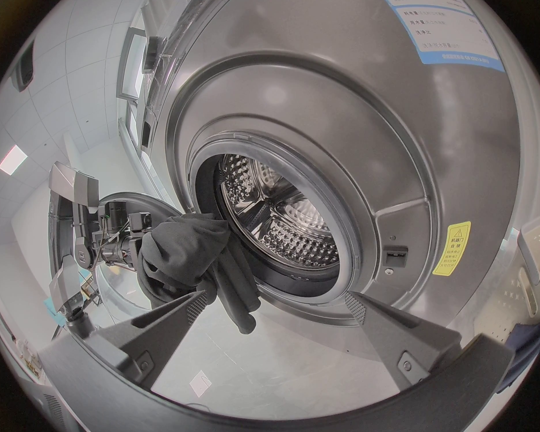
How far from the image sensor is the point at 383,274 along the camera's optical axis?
0.391 feet

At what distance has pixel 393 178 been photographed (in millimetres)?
77

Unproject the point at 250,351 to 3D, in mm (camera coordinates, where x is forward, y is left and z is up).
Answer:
(437, 74, -507)

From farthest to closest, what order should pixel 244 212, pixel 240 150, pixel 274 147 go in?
pixel 244 212 → pixel 240 150 → pixel 274 147

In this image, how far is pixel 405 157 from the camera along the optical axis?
0.064m

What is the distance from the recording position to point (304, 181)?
0.380ft

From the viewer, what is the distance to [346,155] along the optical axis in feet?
0.299

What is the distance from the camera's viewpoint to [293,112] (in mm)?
94

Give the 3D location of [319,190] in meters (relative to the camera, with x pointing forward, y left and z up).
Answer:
(0.113, -0.039, 0.020)

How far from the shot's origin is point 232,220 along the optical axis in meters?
0.378

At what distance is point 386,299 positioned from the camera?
13.2cm

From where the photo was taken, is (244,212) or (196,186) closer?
(196,186)

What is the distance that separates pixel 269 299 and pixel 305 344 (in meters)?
0.249

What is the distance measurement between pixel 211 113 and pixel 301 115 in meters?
0.105

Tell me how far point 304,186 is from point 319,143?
35 mm

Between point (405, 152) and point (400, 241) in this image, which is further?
point (400, 241)

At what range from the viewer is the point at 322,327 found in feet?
0.886

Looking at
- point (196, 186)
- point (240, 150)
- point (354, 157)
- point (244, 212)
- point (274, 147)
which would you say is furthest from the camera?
point (244, 212)

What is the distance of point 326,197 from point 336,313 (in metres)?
0.221

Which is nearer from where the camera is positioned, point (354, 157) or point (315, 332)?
point (354, 157)

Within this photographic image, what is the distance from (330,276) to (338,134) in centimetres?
24.5

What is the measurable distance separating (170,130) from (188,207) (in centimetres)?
19.7

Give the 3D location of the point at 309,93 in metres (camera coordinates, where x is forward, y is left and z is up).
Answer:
(0.078, -0.025, 0.079)
